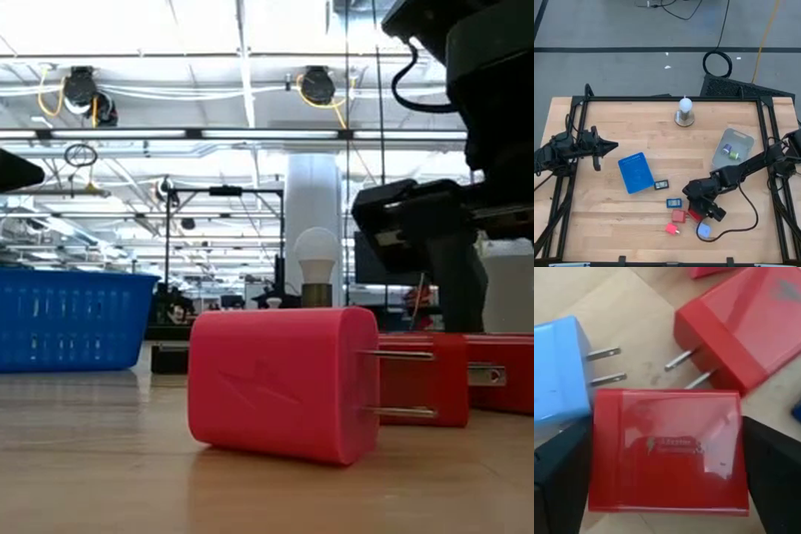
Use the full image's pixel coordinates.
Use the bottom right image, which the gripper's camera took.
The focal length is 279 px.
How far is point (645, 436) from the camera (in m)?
0.097
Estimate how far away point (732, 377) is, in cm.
10.7
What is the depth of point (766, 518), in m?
0.083
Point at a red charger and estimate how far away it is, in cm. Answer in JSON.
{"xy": [666, 450], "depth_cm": 9.5}
